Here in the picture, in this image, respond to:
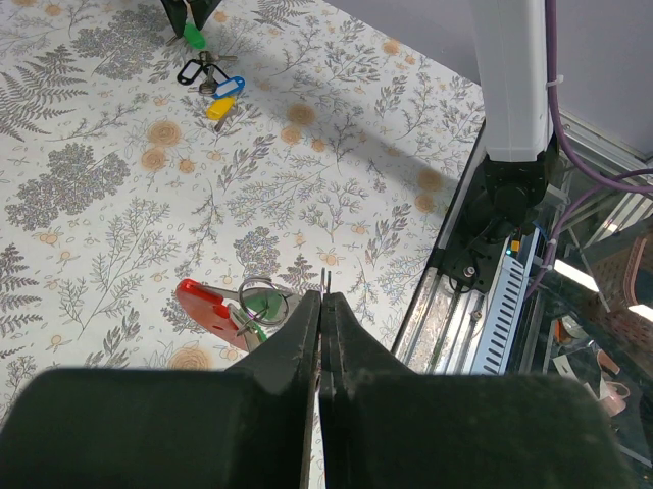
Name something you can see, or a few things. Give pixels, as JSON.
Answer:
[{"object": "red tag", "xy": [204, 306]}, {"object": "silver ring", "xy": [255, 293]}, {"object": "keyring", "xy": [327, 277]}]

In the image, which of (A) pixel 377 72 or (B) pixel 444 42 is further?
(B) pixel 444 42

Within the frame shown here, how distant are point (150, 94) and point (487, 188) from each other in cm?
43.8

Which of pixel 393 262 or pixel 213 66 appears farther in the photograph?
pixel 213 66

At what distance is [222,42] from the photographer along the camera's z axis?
576 mm

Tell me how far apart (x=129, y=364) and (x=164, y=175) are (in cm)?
21.8

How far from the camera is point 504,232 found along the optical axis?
1.616ft

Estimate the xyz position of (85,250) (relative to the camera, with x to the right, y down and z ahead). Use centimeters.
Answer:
(-25.8, 0.0, 41.6)

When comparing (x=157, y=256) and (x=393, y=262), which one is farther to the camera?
(x=393, y=262)

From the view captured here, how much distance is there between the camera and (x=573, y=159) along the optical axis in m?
0.41

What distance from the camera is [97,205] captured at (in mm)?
438

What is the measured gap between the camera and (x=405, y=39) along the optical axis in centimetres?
69.0

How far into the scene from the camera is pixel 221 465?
2.9 centimetres

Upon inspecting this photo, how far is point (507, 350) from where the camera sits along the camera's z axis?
477mm

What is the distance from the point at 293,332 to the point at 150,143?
46.5cm

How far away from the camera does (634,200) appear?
0.65 metres

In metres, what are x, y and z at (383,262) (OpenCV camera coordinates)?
(0.067, 0.015, 0.489)

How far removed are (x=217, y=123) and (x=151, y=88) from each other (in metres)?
0.10
